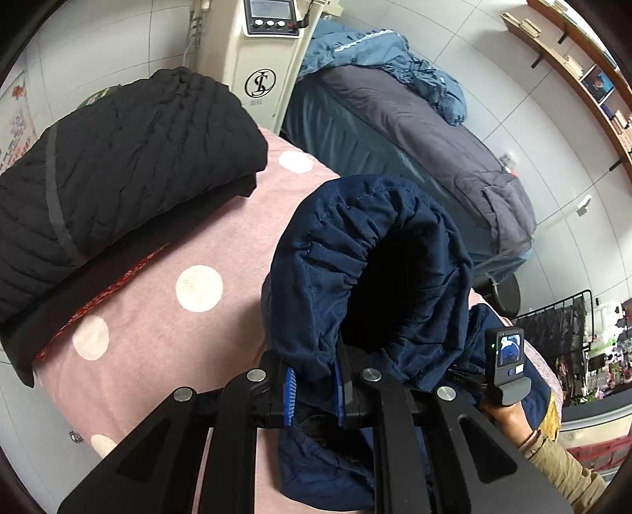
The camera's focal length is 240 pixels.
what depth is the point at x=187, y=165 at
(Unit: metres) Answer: About 0.223 m from the camera.
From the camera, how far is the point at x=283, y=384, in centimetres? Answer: 8.0 cm.
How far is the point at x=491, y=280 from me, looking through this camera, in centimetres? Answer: Somewhere near 94.4 cm.
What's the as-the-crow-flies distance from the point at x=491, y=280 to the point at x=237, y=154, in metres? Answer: About 1.184 m, straight-line.
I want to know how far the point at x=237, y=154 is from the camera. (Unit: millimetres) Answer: 264 mm or so.
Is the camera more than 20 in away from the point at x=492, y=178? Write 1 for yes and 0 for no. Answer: 1
